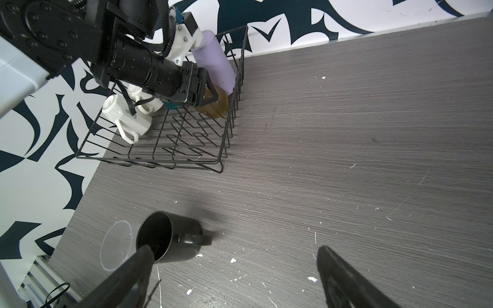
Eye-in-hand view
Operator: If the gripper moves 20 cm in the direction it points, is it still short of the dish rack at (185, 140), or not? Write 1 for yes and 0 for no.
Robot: 1
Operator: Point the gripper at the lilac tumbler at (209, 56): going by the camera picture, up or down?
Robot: Up.
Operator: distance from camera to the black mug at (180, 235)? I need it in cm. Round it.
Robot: 30 cm.
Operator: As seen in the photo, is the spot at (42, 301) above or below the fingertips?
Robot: Below.
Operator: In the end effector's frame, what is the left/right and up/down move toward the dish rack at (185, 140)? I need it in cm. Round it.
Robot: Left by 16 cm, down by 10 cm.
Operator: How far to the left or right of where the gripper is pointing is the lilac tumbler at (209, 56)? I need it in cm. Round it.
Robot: Left by 7 cm.
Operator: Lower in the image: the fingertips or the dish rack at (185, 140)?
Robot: The fingertips.
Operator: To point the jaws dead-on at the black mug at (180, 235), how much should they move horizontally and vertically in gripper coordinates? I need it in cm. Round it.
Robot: Left by 10 cm, down by 16 cm.
